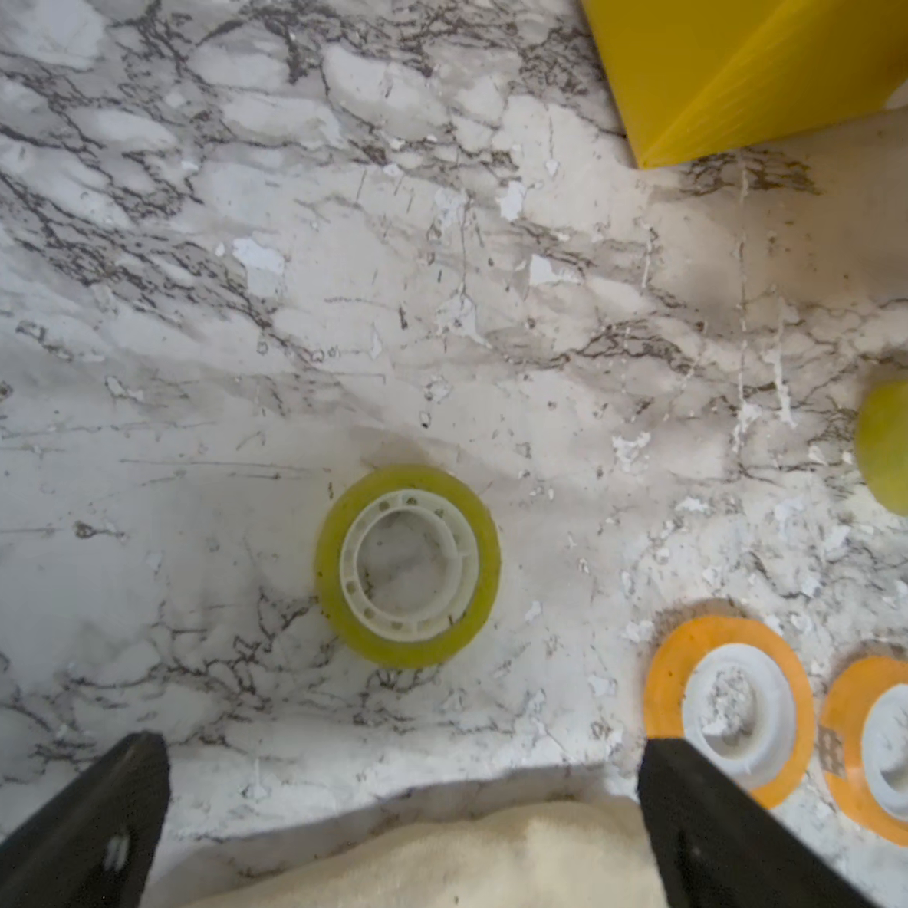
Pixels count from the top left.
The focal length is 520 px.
(1) Estimate the straight-line distance from the gripper tips to the beige cloth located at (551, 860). [centimeters] Round it.
Solution: 7
